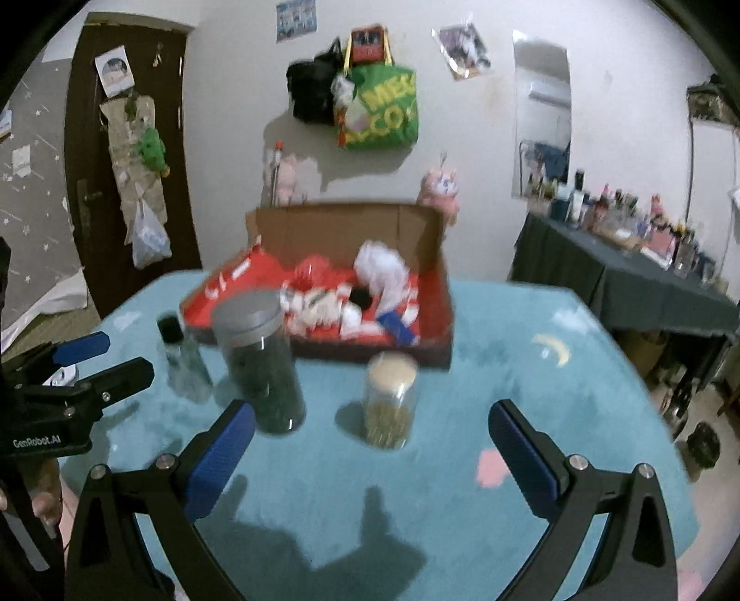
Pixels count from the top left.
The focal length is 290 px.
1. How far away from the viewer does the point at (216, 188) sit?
Roughly 128.9 cm.
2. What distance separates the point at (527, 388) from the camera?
Roughly 28.6 cm.
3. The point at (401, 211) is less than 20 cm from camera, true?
No.
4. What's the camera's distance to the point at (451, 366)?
Roughly 32.4 cm.
